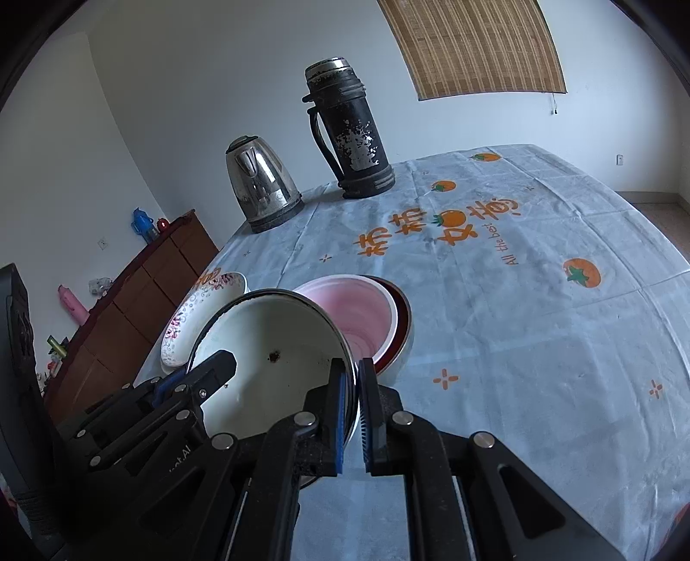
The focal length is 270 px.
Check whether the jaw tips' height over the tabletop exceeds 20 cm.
no

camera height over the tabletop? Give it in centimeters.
~20.4 cm

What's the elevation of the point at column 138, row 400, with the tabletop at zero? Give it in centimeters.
~13.4 cm

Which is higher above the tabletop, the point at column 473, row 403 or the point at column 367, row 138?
the point at column 367, row 138

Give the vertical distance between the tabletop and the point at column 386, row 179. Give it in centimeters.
~2.4 cm

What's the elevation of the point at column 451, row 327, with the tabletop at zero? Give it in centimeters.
~0.0 cm

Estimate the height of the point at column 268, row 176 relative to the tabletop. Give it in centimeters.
~11.9 cm

